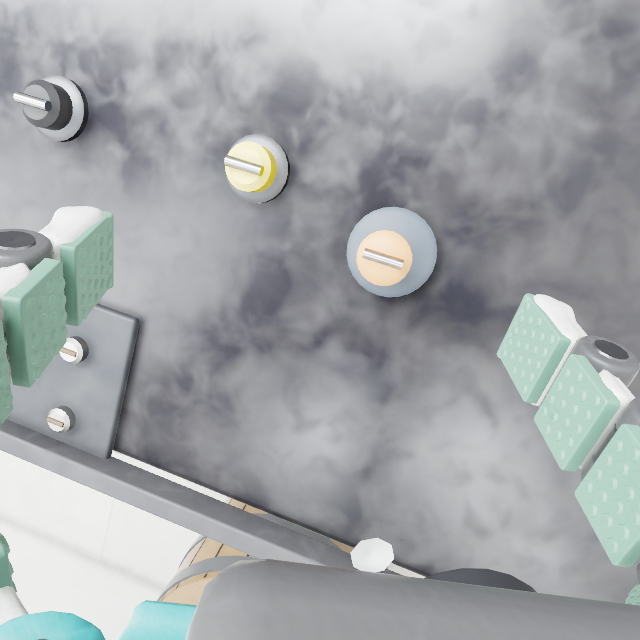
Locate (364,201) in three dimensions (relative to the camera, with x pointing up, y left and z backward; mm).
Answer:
(91, -34, -394)

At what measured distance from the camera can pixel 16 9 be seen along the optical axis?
42.5 cm

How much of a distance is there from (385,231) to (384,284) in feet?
0.112

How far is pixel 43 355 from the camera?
0.110 m

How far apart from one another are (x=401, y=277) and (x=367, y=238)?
33mm

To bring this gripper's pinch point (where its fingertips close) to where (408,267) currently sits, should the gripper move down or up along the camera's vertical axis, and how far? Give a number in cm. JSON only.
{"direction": "up", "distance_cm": 2.4}

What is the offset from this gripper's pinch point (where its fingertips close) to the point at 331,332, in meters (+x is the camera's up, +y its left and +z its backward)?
(-0.019, -0.009, -0.270)

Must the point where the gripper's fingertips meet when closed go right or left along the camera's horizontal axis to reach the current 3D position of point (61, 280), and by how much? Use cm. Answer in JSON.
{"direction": "left", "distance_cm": 5.6}

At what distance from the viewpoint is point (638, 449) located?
0.325 ft

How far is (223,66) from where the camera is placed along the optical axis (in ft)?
1.305

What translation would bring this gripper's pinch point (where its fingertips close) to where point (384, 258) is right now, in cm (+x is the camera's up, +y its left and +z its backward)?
(3.0, -4.1, -17.7)

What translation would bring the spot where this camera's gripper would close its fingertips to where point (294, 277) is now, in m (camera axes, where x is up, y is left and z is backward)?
(0.025, 0.021, -0.268)

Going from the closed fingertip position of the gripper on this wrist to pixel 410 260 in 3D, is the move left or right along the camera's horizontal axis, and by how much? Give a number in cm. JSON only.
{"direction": "right", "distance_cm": 5.8}

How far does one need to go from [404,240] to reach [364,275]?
0.034m

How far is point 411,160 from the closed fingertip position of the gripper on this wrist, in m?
0.265

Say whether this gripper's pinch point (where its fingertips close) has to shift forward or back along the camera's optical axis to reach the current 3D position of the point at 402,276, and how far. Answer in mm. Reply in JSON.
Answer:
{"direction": "forward", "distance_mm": 183}

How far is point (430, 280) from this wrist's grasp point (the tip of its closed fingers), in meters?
0.261

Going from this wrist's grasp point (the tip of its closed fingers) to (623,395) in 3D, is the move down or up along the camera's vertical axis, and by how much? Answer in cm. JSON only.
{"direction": "down", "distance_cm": 2.6}

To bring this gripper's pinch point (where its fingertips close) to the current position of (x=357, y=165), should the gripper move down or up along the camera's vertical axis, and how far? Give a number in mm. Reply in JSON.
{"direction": "up", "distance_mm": 108}

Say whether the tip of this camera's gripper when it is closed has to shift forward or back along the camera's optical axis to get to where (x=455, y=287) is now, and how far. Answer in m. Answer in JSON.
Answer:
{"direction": "forward", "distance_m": 0.243}
